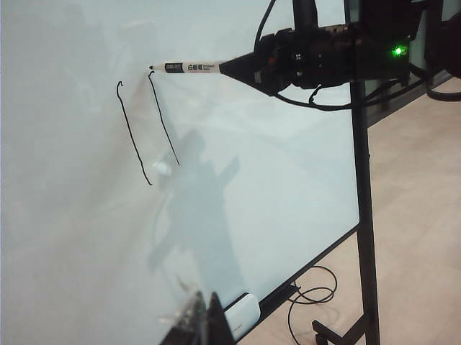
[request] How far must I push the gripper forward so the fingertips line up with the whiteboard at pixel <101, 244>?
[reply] roughly 29.4 centimetres
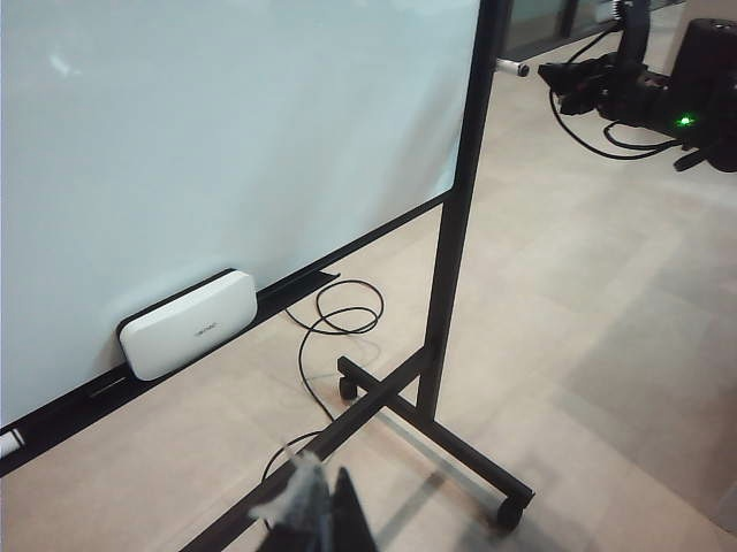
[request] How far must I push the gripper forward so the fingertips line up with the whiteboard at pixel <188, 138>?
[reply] roughly 36.2 centimetres
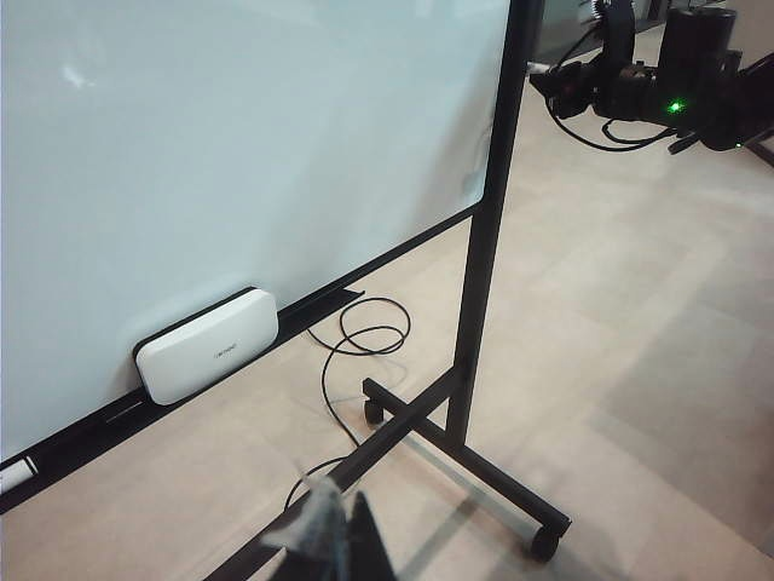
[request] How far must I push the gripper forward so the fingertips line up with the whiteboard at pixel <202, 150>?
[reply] roughly 36.2 centimetres
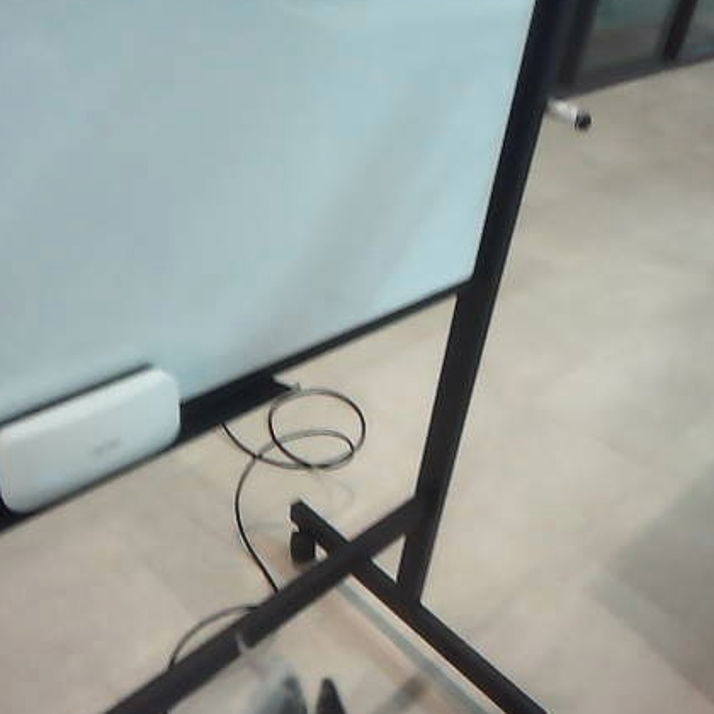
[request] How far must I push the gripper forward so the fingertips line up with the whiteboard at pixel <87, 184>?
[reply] roughly 39.1 centimetres
